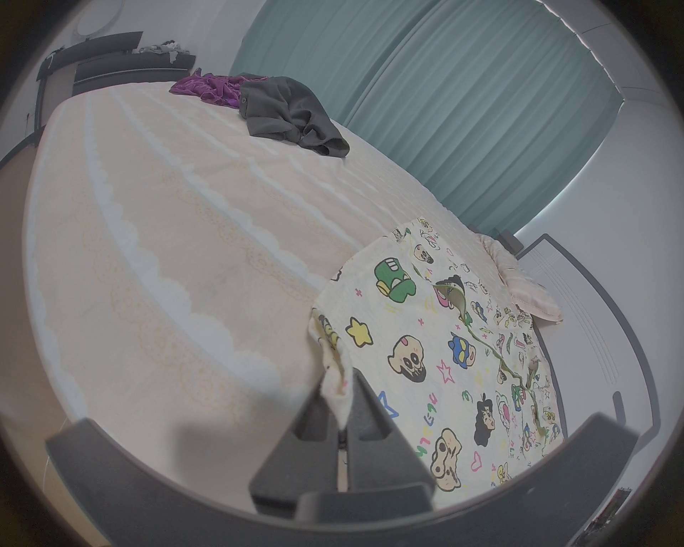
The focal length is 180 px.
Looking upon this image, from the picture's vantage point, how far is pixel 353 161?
44.9 centimetres

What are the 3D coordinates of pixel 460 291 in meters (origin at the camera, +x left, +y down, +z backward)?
(-0.156, 0.023, -0.214)

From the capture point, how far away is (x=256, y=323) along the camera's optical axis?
0.304ft

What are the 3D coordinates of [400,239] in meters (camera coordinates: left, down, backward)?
(-0.087, -0.051, -0.262)

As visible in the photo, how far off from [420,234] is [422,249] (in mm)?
60

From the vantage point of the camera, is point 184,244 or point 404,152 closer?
point 184,244

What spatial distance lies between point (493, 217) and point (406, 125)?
3.550 feet

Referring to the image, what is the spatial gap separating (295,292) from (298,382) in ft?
0.18

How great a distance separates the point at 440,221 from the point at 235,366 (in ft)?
2.29

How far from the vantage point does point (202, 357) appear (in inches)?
2.67

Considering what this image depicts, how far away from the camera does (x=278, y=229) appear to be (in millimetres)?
147

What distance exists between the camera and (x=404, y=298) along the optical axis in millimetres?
178

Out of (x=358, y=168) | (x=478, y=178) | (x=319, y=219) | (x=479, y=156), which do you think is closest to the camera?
(x=319, y=219)

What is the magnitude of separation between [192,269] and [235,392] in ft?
0.23

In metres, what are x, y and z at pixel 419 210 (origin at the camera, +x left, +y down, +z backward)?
(-0.226, -0.182, -0.491)

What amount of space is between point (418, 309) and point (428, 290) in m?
0.03

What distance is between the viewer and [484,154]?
3.378ft

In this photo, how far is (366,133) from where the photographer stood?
1263 millimetres

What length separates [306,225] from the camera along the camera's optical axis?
171 millimetres

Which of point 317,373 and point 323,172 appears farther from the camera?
point 323,172

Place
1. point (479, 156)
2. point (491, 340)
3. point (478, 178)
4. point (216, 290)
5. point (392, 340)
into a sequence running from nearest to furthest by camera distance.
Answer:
point (216, 290), point (392, 340), point (491, 340), point (479, 156), point (478, 178)

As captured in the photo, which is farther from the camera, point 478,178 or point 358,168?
point 478,178

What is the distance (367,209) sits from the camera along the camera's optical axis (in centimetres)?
27.1
